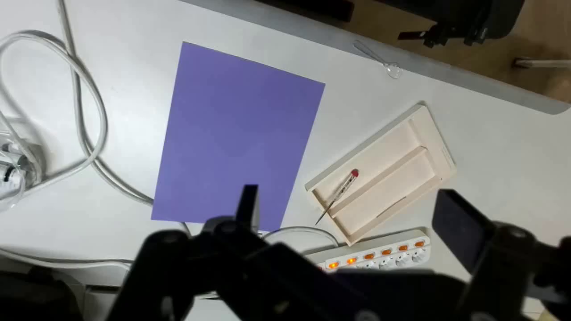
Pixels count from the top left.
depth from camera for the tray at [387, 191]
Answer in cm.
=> Close to 71.9cm.
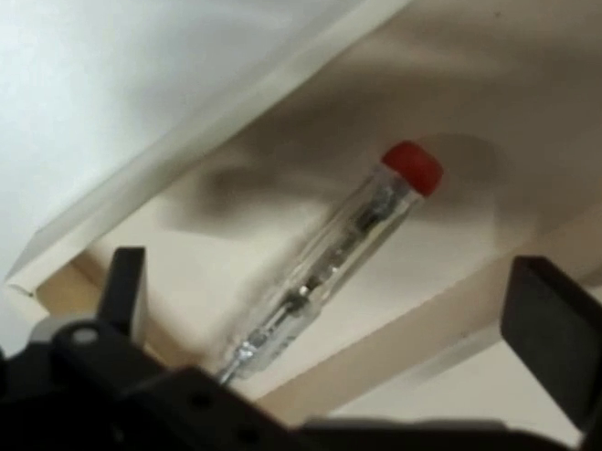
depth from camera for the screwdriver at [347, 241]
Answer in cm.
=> Close to 19.1cm.
